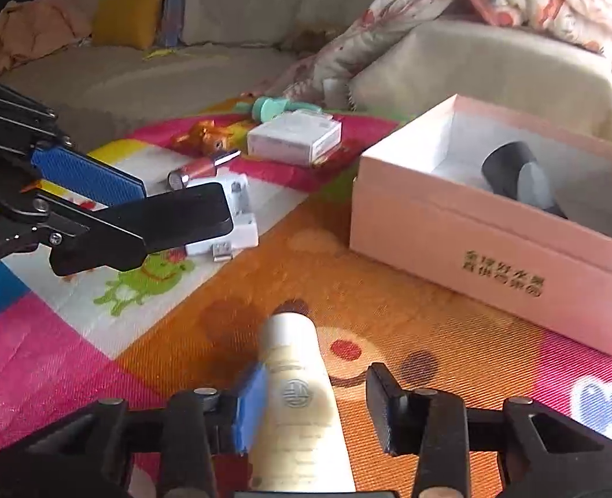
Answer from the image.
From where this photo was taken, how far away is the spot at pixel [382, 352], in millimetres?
211 mm
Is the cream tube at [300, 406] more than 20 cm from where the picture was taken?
no
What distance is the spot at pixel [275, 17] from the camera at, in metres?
1.190 m
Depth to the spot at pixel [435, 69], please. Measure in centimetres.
45.9 cm
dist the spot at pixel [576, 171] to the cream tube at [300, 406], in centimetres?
34.1 cm
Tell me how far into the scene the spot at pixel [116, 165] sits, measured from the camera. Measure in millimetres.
381 mm
